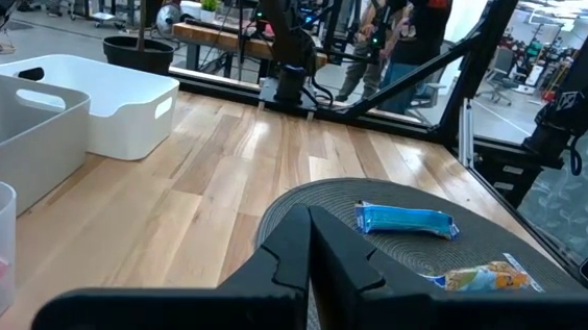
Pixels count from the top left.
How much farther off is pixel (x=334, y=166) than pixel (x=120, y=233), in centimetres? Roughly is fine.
24 cm.

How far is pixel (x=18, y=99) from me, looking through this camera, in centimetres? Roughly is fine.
38 cm.

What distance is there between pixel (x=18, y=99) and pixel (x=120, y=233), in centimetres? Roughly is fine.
23 cm.

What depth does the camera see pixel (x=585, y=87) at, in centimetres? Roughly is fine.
74 cm.

